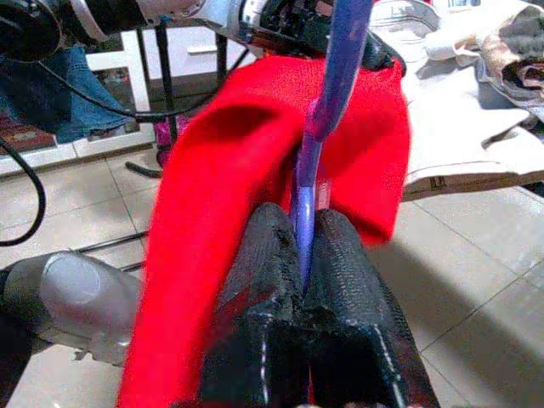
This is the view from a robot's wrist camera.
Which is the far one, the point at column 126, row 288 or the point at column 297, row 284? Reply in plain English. The point at column 126, row 288, by depth.
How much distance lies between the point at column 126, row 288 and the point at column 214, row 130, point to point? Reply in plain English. Just about 12.9 in.
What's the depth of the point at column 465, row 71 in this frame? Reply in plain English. I'd say 18.2 in.
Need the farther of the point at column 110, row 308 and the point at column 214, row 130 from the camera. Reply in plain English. The point at column 110, row 308, it's more distant.
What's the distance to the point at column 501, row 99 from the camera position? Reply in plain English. I'd estimate 17.1 in.
